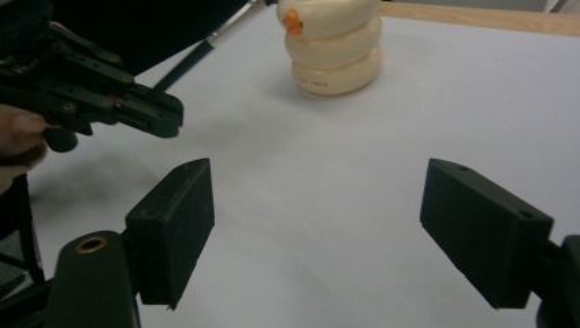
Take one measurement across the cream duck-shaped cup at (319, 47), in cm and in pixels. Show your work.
Physical span ≈ 9.8 cm
Edge pixels: (286, 47), (380, 47)
Span in pixels = 380 - 286 = 94 px
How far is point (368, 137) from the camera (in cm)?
26.8
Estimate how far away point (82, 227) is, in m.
0.27
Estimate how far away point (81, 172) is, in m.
0.33
